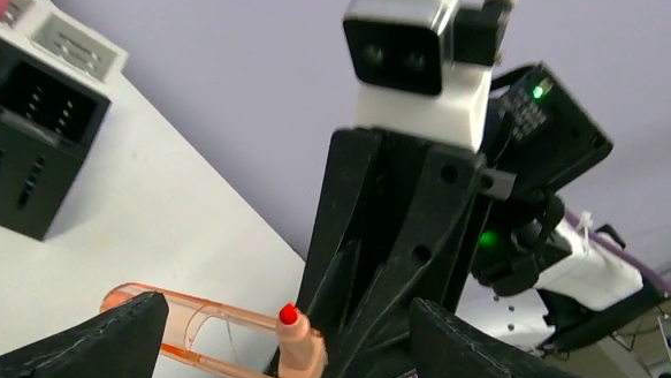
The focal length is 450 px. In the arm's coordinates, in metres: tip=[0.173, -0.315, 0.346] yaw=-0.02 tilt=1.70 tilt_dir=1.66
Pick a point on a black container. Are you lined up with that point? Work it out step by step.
Black container: pixel (15, 130)
Going straight down, the gripper lands at: (261, 326)
Error right in the picture: about -0.148 m
Error up in the picture: about 0.247 m
Picture right, in the arm's axes = (cos(yaw), sin(yaw)) = (cos(-0.02), sin(-0.02)) = (1.000, -0.020)
Picture up, in the arm's axes = (-sin(yaw), cos(yaw)) = (0.020, 1.000)
Move = error right * picture right + error up * picture up = -0.148 * (1.000, -0.020) + 0.247 * (0.020, 1.000) = (-0.143, 0.250) m
Goal = tip + move = (0.173, -0.315) + (-0.143, 0.250) = (0.030, -0.065) m
Distance to move = sqrt((-0.143)^2 + 0.250^2) = 0.288 m
Lined up (within 0.02 m)? 0.288 >= 0.02, so no
